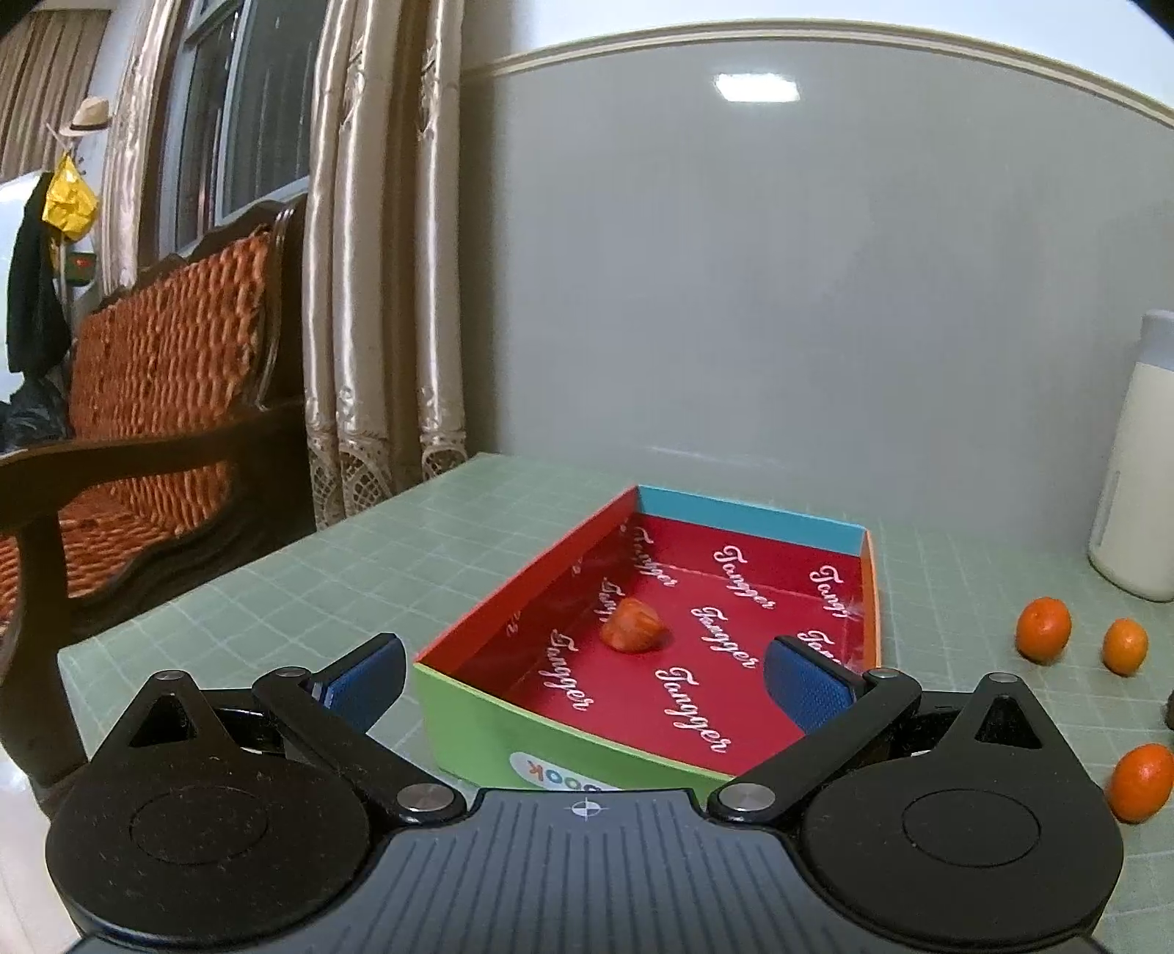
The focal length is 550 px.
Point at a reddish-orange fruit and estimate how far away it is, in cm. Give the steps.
Pixel: (633, 627)
Edge pixels: (618, 651), (650, 607)
Size in the image = √((650 − 618)² + (651 − 607)²) = 54 px
Physical size ≈ 3.0 cm
Distance from the camera = focal length × physical size ÷ size in the image = 550 × 3.0 ÷ 54 = 30.6 cm
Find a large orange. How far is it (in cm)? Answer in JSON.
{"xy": [1045, 624], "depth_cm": 24.5}
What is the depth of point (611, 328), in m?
0.609
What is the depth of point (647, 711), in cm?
24.7
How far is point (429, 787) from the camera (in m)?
0.063
